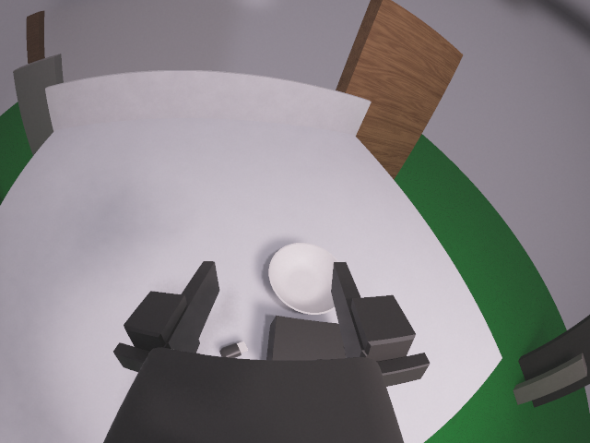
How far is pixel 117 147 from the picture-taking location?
55.5 centimetres

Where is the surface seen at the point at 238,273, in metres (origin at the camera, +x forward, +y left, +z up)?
(0.415, 0.105, -0.097)

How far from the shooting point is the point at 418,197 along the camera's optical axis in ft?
7.586

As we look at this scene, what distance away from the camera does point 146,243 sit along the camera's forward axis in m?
0.394

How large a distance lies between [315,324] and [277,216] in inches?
11.01

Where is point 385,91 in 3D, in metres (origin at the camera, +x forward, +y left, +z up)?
(1.079, -0.502, 0.716)

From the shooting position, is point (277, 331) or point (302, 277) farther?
point (302, 277)

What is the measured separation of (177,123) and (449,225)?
2.553 m

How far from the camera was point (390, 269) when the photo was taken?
0.524 metres

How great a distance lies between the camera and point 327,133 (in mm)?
976

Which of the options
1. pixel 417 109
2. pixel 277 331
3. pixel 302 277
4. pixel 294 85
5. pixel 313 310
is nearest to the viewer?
pixel 277 331

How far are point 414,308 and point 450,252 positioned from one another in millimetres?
1782

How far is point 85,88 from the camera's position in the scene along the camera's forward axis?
0.493 m

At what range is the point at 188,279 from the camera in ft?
1.235

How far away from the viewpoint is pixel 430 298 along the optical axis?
0.493m

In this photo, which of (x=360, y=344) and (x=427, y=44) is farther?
(x=427, y=44)

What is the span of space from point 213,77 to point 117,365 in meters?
0.857
